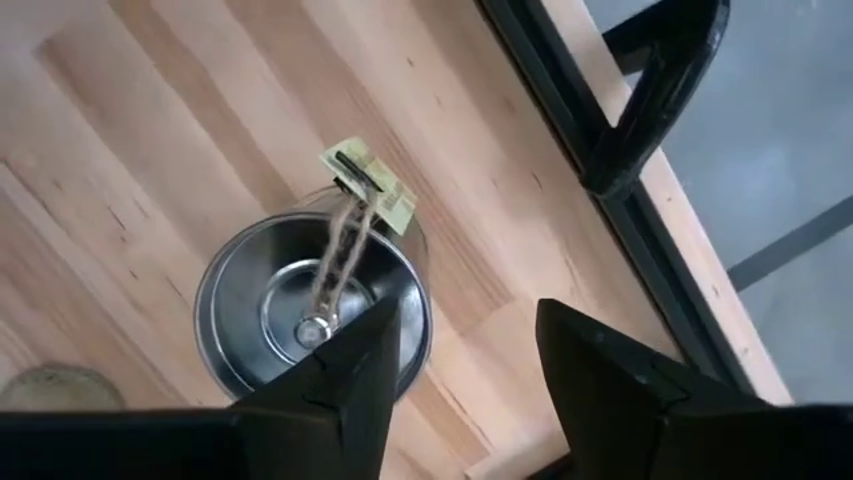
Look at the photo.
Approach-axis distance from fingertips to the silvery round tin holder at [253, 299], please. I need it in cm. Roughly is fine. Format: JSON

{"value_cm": 3}

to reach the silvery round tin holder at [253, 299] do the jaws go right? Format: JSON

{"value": false}

